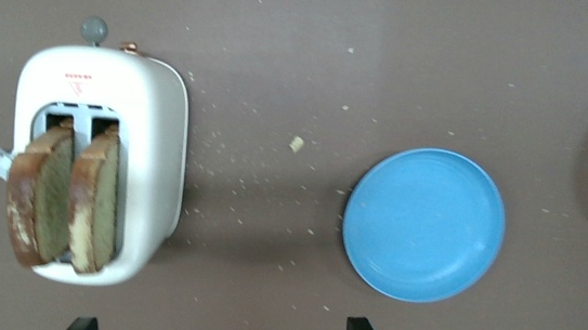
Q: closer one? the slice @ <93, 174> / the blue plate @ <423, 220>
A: the slice
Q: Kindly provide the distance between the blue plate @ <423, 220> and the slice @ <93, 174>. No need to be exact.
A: ~41 centimeters
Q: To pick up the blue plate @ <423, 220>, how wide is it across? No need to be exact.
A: ~20 centimeters
